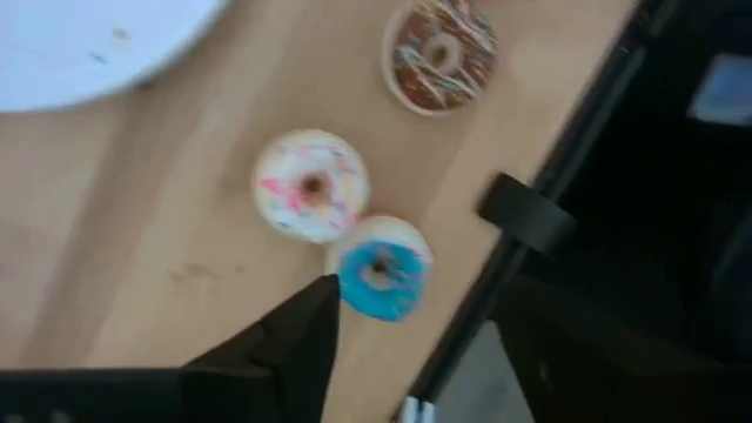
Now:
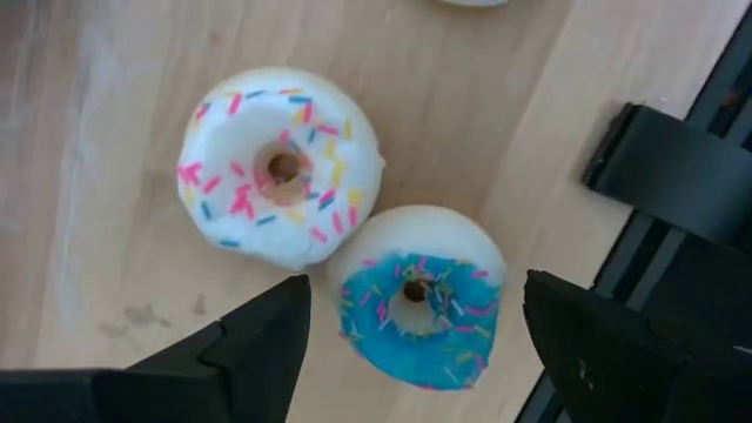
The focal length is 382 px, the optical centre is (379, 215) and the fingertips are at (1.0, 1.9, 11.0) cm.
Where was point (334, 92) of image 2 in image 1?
[350, 148]
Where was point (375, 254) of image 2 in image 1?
[362, 240]
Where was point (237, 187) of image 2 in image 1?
[292, 194]
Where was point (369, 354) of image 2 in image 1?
[349, 298]
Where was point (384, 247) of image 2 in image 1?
[367, 237]
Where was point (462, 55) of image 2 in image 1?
[415, 138]
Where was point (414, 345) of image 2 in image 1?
[376, 295]
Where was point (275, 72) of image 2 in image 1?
[319, 133]
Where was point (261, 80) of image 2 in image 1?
[314, 139]
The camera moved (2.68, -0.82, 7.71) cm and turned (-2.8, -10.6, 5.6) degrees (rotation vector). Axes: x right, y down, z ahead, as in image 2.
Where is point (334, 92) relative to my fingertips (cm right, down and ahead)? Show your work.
Same point in image 1: (350, 148)
Lens distortion: small
Corrected for the turn = (350, 148) rotated by (2.8, 10.6, -5.6) degrees = (413, 128)
Disparity in x = 413 - 334 = 79 px
Pixels from centre = 413 - 379 = 34 px
Depth = (focal length * move right - pixels from centre * move ahead) / disparity = (382 * 2.68 - 34 * 7.71) / 79 = (1023.76 - 262.14) / 79 = 761.62 / 79 = 9.6 cm
Right of the camera = (x - centre x) * depth / focal length = (334 - 379) * 9.6 / 382 = -1.1 cm
Down from the camera = (y - centre y) * depth / focal length = (92 - 215) * 9.6 / 382 = -3.1 cm
From the fingertips = (right, down, depth) - fingertips = (-1.1, -3.1, 9.6) - (1.0, 1.9, 11.0) = (-2.1, -5.0, -1.4) cm
Would closing now pinch that exact spot? no
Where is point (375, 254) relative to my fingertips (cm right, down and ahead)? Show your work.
Same point in image 1: (362, 240)
Lens distortion: small
Corrected for the turn = (362, 240) rotated by (2.8, 10.6, -5.6) degrees = (435, 219)
Disparity in x = 435 - 375 = 60 px
Pixels from centre = 435 - 379 = 56 px
Depth = (focal length * move right - pixels from centre * move ahead) / disparity = (382 * 2.68 - 56 * 7.71) / 60 = (1023.76 - 431.76) / 60 = 592 / 60 = 9.9 cm
Right of the camera = (x - centre x) * depth / focal length = (375 - 379) * 9.9 / 382 = -0.1 cm
Down from the camera = (y - centre y) * depth / focal length = (254 - 215) * 9.9 / 382 = 1.0 cm
From the fingertips = (right, down, depth) - fingertips = (-0.1, 1.0, 9.9) - (1.0, 1.9, 11.0) = (-1.1, -0.9, -1.1) cm
Would closing now pinch that exact spot? maybe
